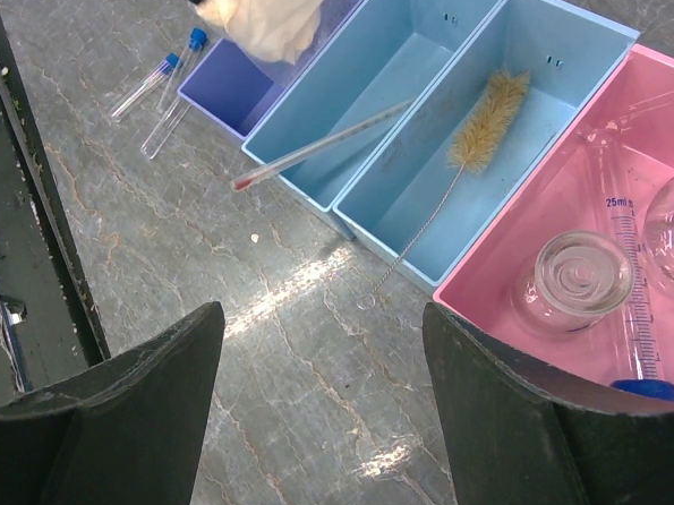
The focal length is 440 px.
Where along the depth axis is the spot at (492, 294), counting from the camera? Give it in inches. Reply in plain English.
The spot at (492, 294) appears at a camera distance of 11.2 in.

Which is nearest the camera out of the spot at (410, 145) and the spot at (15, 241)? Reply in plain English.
Between the spot at (410, 145) and the spot at (15, 241), the one more in the foreground is the spot at (410, 145).

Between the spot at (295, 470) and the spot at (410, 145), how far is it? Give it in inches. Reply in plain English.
The real-world distance between the spot at (410, 145) and the spot at (295, 470) is approximately 8.8 in.

